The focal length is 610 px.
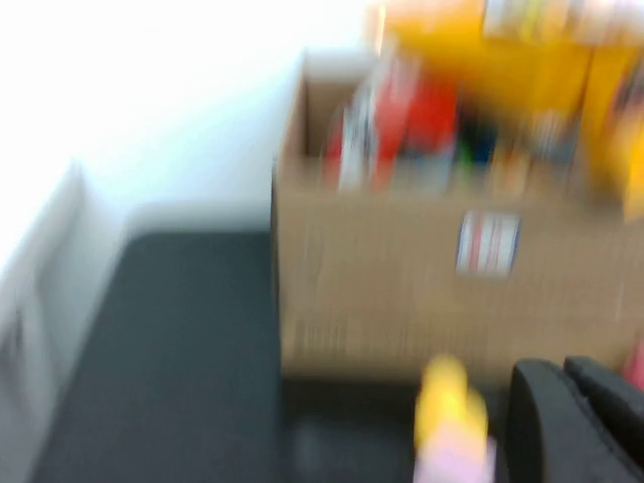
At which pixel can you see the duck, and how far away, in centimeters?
(447, 398), 41.7 centimeters

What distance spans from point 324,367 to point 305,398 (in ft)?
0.118

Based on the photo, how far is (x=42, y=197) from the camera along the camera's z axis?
23.31 inches

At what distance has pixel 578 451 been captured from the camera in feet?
0.260

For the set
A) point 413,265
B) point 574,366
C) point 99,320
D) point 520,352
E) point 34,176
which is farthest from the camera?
point 34,176

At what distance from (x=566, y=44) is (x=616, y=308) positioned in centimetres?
19.1

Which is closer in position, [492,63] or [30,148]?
[492,63]

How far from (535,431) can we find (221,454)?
1.203 feet

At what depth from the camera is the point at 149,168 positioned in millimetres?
661

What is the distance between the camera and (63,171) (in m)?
0.633

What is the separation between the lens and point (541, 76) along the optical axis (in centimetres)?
39.8

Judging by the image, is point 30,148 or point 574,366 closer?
point 574,366

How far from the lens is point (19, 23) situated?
58.2 centimetres

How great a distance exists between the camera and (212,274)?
23.68 inches

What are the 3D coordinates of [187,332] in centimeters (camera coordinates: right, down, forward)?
(-11.3, 7.2, 53.1)

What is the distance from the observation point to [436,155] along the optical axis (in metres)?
0.439

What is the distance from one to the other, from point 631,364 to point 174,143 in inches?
18.62

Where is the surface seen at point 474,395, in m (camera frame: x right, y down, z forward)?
(0.121, 0.112, 0.470)
